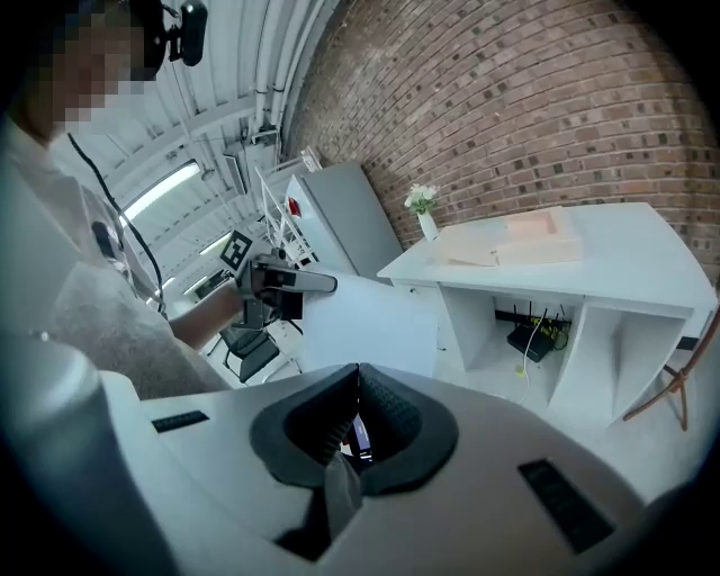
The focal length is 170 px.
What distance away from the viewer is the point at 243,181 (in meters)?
2.397

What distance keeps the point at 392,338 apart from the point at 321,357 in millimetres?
115

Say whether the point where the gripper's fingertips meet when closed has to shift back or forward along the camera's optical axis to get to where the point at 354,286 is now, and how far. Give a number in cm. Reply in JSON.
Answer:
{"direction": "forward", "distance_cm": 14.6}

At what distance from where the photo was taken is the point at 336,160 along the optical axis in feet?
4.832

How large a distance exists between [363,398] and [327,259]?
1369mm

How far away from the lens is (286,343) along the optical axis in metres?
2.541

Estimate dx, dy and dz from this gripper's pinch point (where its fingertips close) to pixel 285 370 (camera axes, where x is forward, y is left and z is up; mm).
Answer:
(1788, 934, -1034)

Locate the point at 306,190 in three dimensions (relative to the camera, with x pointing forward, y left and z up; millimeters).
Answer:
(1036, 363, 632)

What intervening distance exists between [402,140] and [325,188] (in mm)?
609

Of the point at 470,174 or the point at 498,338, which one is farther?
the point at 498,338

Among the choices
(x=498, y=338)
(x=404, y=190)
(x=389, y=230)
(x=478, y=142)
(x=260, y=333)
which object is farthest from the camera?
(x=260, y=333)

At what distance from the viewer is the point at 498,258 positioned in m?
0.414

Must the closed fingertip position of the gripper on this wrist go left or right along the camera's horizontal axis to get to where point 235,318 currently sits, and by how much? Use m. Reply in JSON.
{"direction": "left", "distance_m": 0.205}

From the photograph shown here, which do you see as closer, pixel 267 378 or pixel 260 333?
pixel 260 333

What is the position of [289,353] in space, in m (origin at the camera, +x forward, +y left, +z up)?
(2.195, 0.995, -0.984)

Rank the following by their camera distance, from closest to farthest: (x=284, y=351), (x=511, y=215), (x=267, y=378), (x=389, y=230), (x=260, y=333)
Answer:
(x=511, y=215), (x=389, y=230), (x=260, y=333), (x=267, y=378), (x=284, y=351)

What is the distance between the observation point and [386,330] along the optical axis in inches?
9.16

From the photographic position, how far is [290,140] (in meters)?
1.837

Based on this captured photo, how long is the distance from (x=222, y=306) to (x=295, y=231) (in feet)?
4.819

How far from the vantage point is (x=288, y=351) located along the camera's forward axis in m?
2.283

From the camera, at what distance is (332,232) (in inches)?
44.96

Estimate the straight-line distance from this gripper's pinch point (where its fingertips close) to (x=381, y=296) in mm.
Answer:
146

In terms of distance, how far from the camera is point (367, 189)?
4.154ft

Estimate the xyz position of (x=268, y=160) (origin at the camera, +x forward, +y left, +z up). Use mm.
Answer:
(2141, 1454, 1960)

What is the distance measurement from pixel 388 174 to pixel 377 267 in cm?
72.4

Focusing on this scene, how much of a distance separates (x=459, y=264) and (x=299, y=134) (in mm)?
2330
